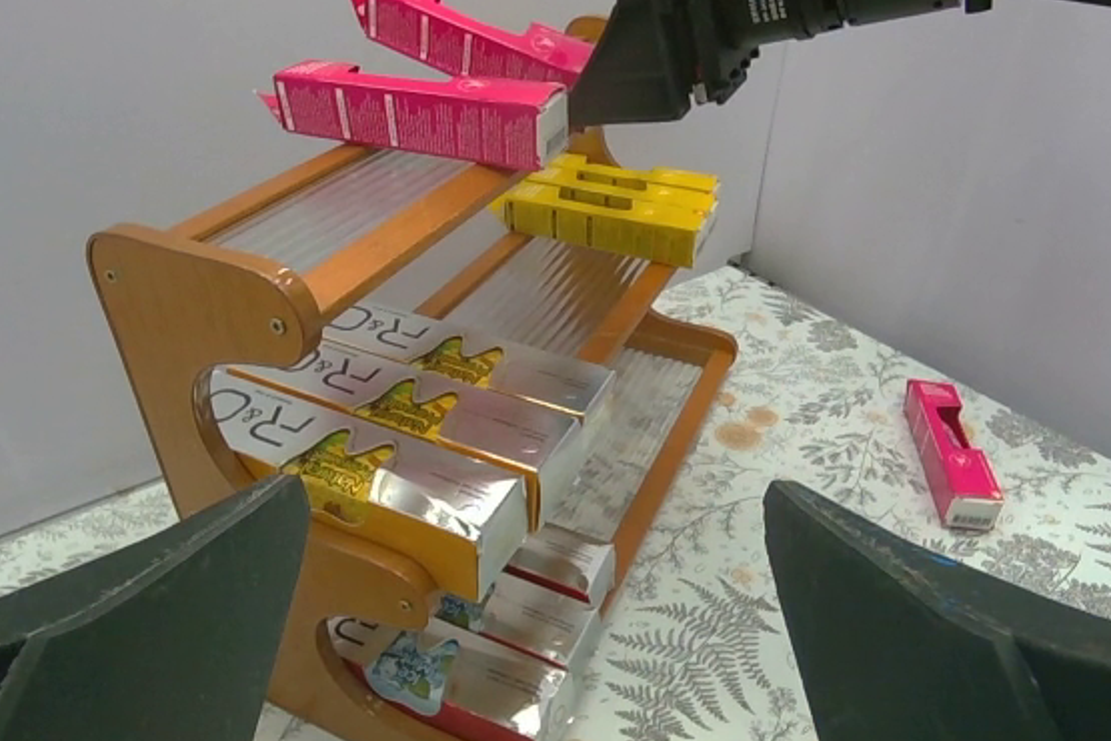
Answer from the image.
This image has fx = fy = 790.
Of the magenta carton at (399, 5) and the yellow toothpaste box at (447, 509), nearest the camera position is the yellow toothpaste box.
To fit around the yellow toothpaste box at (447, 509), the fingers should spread 51 mm.
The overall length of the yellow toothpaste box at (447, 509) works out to 144 mm.
